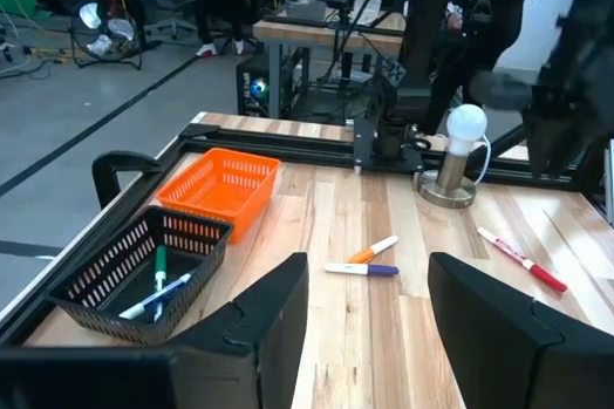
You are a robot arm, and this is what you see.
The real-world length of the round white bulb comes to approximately 8 centimetres.
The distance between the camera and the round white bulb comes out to 55 centimetres.
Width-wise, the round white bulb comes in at 5 centimetres.
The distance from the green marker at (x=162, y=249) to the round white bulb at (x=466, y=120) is 45 centimetres.
